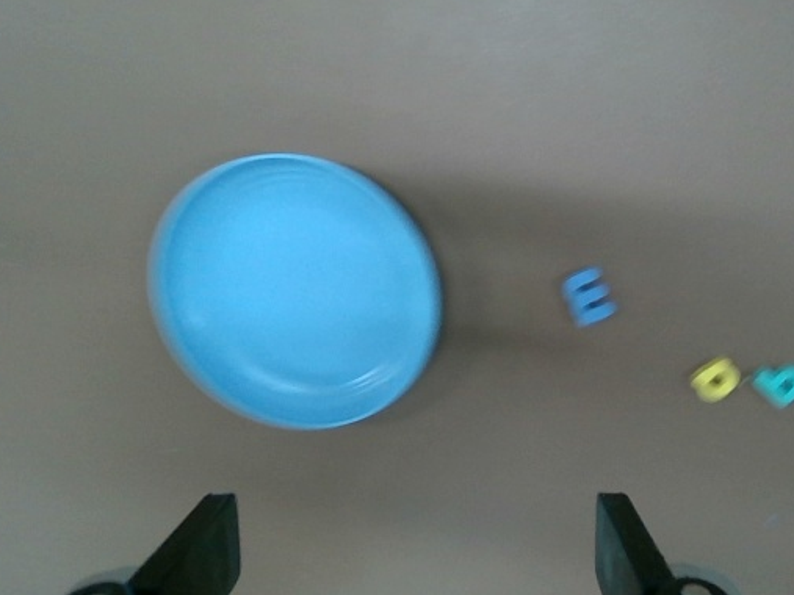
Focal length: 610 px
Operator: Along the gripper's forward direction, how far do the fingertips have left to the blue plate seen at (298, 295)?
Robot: 27.1 cm
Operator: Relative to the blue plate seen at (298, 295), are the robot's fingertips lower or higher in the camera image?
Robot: lower
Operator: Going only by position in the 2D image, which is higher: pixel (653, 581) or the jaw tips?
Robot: the jaw tips
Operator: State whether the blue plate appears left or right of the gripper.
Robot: left
